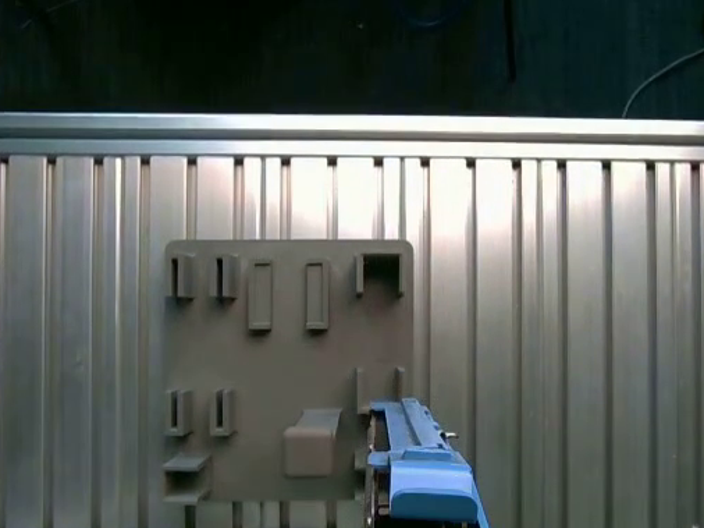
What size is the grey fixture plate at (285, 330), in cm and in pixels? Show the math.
True span ≈ 21.4 cm
Opposite edges: (284, 500), (286, 242)
Span in pixels = √((286 − 284)² + (500 − 242)²) = 258 px
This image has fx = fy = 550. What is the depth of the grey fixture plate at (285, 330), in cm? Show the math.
Depth = focal length × true span ÷ span in pixels = 550 × 21.4 ÷ 258 = 45.6 cm
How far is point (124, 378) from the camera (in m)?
0.460
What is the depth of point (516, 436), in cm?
47.1
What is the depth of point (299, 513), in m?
0.462
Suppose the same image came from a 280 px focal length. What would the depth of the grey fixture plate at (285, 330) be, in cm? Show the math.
Depth = focal length × true span ÷ span in pixels = 280 × 21.4 ÷ 258 = 23.2 cm
